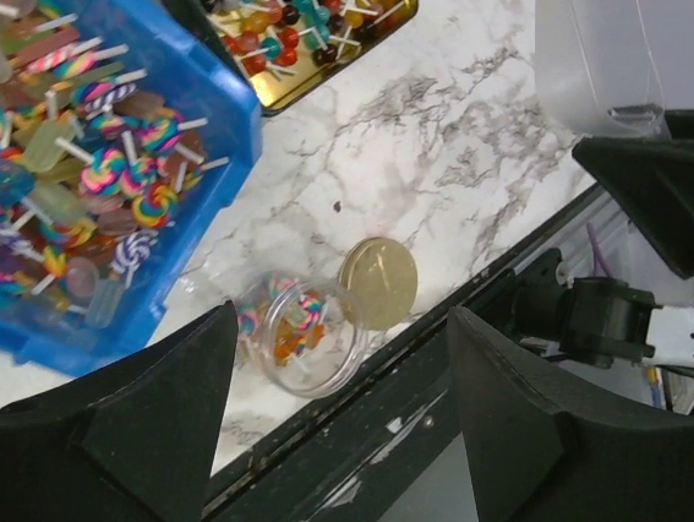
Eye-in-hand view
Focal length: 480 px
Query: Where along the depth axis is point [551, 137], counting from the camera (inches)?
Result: Depth: 23.2 inches.
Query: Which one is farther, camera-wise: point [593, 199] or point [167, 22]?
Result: I think point [593, 199].
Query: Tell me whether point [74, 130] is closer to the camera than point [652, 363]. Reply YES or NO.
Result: YES
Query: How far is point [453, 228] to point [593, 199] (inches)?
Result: Around 11.7 inches.
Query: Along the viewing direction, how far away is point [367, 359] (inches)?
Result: 17.5 inches, roughly.
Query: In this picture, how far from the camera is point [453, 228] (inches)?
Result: 19.5 inches, roughly.
